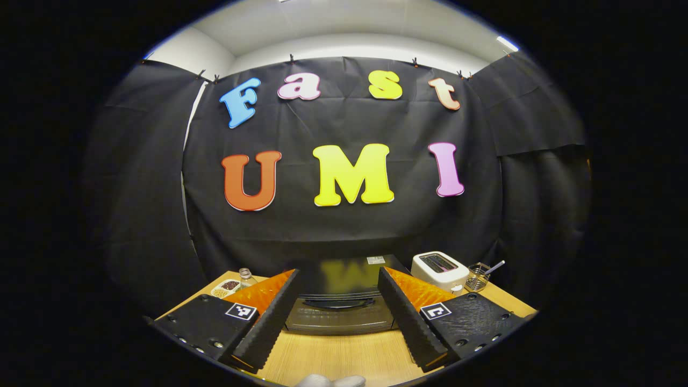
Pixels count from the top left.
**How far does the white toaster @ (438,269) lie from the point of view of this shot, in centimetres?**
37.5 centimetres

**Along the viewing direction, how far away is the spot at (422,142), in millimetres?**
737 millimetres

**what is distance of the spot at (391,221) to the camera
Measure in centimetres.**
69.1 centimetres

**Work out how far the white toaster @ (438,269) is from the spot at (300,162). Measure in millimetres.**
681 millimetres

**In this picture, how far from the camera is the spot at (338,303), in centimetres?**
25.3 centimetres

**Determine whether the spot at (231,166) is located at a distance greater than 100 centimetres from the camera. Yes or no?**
no

